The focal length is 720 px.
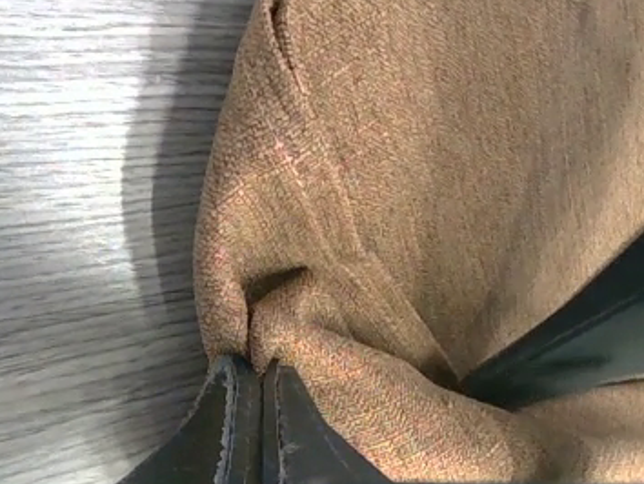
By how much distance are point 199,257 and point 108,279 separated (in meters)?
0.018

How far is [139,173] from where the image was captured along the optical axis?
0.449ft

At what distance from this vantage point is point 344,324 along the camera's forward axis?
172 mm

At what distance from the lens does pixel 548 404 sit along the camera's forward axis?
22.5cm

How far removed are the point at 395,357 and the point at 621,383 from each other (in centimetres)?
12.8

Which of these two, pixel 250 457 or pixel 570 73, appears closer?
pixel 250 457

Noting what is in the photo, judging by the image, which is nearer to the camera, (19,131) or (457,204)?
(19,131)

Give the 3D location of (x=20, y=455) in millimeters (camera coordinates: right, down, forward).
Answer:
(-59, 42, 133)

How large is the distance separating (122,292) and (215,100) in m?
0.042

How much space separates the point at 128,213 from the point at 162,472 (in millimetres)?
66

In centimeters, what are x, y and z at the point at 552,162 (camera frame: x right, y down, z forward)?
(6.9, -2.4, 22.3)

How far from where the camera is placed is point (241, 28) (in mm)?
144

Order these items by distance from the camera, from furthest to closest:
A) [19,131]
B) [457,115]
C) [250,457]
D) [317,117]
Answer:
[457,115] → [317,117] → [19,131] → [250,457]

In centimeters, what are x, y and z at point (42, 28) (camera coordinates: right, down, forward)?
(-4.7, -3.6, 11.9)

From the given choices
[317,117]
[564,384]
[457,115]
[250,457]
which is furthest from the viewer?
[564,384]

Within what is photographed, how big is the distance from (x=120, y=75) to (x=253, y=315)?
0.055 m

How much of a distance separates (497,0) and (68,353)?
0.138m

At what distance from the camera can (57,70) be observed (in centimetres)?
12.2

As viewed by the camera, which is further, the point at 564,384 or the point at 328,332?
the point at 564,384

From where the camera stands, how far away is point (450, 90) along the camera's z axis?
0.615 feet

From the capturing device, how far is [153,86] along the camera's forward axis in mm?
135

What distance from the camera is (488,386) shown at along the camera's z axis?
204 millimetres

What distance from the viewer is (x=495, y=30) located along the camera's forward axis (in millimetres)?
194
